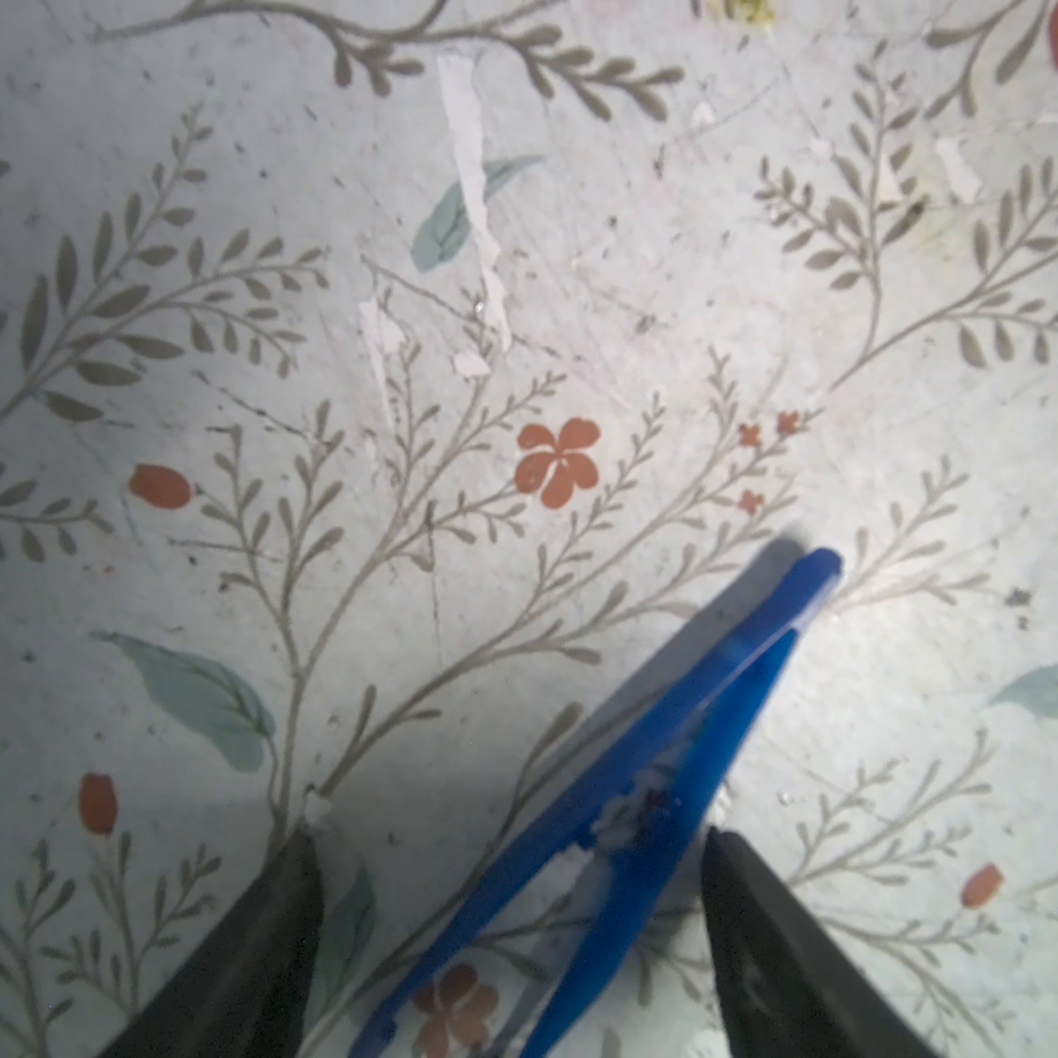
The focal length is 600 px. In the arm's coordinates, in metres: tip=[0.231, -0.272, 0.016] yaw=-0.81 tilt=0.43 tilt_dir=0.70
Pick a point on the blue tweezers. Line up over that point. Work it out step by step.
Blue tweezers: pixel (711, 729)
Going straight down, the gripper lands at: (508, 872)
Gap right in the image ≈ 0.033 m
Gap up in the image ≈ 0.021 m
Image right, in the arm's axes = (cos(yaw), sin(yaw)) = (cos(-0.81), sin(-0.81)) = (0.689, -0.724)
Image up, in the arm's axes = (-sin(yaw), cos(yaw)) = (0.724, 0.689)
Move = gap right × image right + gap up × image up = 0.033 × (0.689, -0.724) + 0.021 × (0.724, 0.689) = (0.038, -0.009) m
Target = tip + move = (0.231, -0.272) + (0.038, -0.009) = (0.269, -0.281) m
Distance to move = √(0.038² + (-0.009)²) = 0.039 m
Lined up already (within 0.02 m)? 0.039 ≥ 0.02, so no
